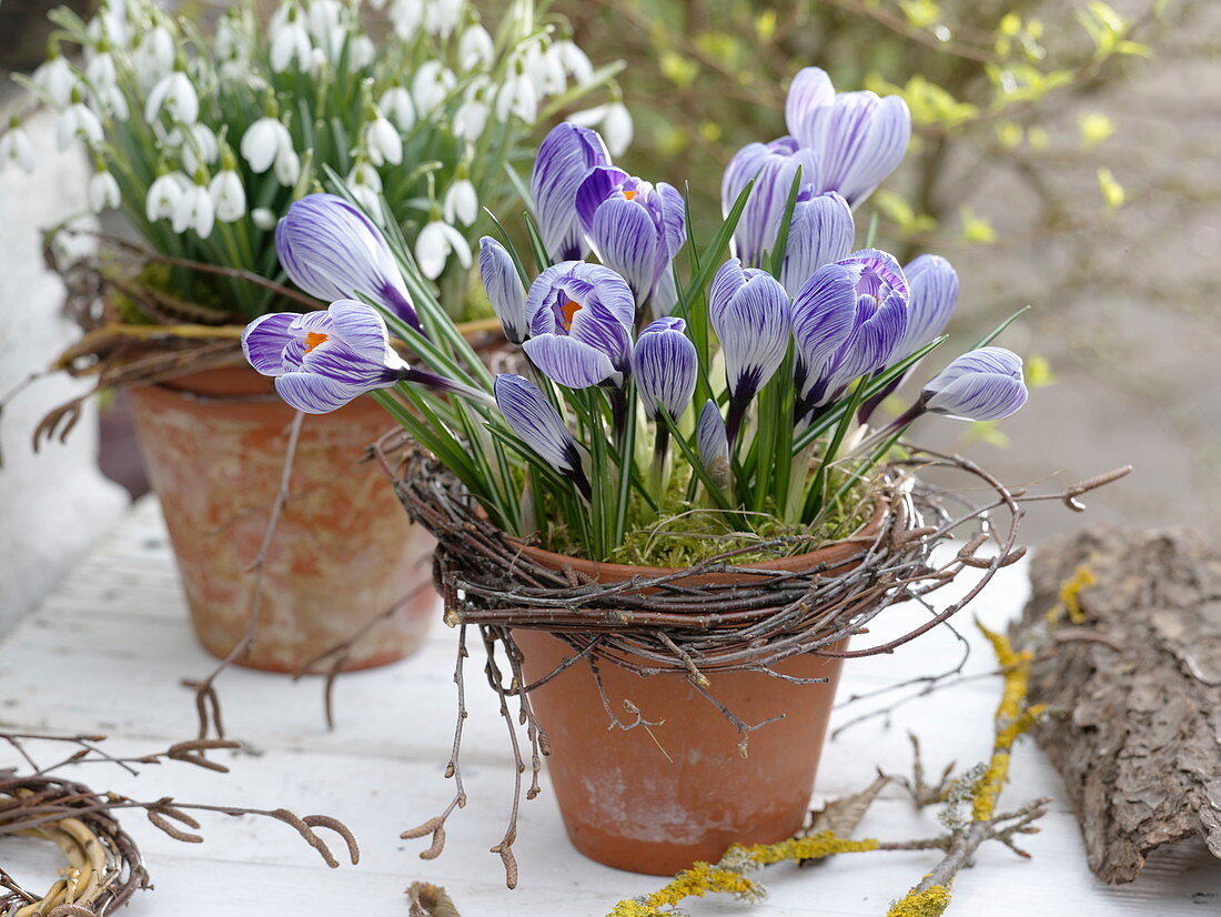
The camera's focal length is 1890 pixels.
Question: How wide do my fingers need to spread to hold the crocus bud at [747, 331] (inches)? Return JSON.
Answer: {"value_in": 0.8}

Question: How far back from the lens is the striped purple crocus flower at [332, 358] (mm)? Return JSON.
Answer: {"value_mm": 506}

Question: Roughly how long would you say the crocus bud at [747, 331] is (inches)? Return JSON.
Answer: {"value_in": 1.9}

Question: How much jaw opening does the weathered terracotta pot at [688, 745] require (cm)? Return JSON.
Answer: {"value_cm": 9.4}

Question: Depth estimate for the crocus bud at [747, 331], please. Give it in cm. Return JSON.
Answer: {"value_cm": 50.8}

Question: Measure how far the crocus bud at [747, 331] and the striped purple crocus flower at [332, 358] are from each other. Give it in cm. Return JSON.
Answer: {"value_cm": 11.2}

